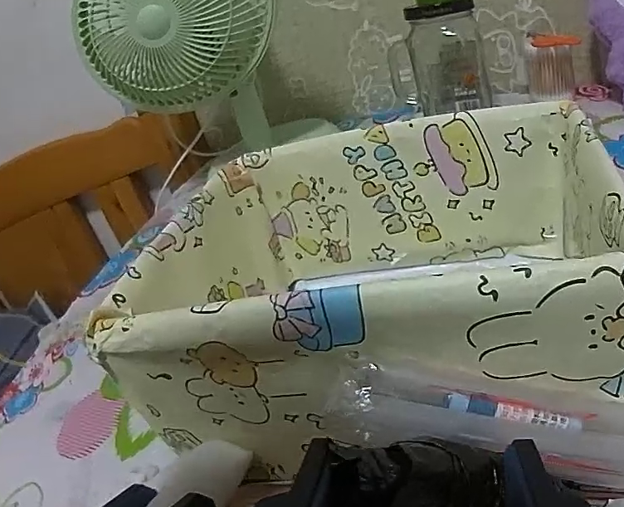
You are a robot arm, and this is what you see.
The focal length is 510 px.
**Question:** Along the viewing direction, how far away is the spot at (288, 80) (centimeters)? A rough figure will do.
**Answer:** Close to 67 cm.

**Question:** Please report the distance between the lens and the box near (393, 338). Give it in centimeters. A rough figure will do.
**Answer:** The depth is 14 cm.

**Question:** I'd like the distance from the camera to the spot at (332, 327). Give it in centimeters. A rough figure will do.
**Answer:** The spot at (332, 327) sits about 14 cm away.

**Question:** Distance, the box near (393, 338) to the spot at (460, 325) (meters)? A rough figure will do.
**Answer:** Estimated: 0.02 m.

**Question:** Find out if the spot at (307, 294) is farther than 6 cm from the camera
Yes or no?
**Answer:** yes

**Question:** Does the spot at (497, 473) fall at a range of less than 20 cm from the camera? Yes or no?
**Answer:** yes

